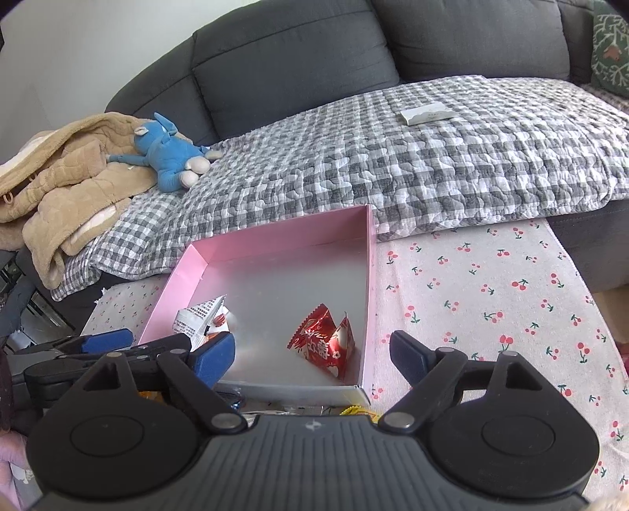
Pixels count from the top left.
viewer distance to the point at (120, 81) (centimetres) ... 90
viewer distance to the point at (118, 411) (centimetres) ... 5
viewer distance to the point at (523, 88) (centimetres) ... 44
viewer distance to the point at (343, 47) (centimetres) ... 61
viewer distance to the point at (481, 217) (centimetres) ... 28
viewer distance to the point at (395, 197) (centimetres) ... 32
